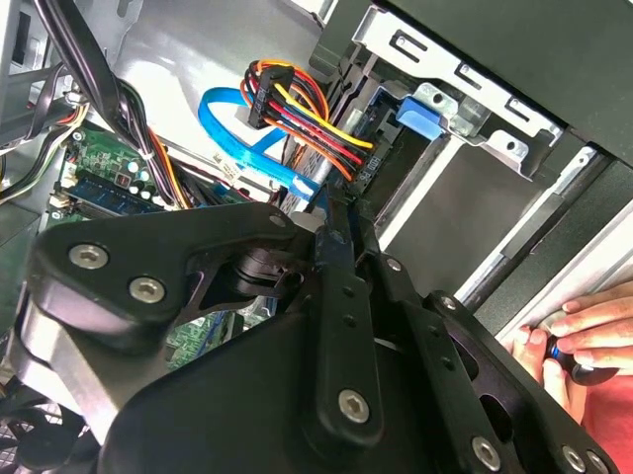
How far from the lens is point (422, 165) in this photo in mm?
161

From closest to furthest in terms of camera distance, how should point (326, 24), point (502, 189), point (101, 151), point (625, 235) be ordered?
1. point (326, 24)
2. point (502, 189)
3. point (101, 151)
4. point (625, 235)

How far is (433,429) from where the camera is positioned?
0.07 metres

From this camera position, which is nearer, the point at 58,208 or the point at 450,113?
the point at 450,113

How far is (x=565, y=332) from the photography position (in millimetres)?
377

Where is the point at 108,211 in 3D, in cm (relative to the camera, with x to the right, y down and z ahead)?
(-15.4, -1.7, 29.0)

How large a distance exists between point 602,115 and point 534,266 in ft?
0.20

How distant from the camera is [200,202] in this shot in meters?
0.26

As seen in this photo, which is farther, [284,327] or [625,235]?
[625,235]

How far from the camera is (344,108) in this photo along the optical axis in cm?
19.0

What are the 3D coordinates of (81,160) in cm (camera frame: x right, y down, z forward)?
(-17.7, -5.6, 29.4)

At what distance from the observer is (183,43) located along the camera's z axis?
273 mm

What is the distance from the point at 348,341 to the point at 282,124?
4.05 inches

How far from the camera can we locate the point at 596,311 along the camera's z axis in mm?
364

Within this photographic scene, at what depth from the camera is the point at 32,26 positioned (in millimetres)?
218

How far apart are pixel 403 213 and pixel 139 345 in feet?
0.41

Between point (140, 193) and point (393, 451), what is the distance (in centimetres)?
28.3

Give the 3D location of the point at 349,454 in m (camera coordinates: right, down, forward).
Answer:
(0.005, 0.035, 0.062)

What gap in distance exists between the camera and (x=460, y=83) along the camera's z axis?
13.1cm

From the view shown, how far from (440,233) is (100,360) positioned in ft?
0.69

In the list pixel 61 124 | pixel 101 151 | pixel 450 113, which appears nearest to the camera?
pixel 450 113

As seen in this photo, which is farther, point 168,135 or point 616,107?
point 168,135

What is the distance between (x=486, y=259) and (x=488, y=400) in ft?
0.26
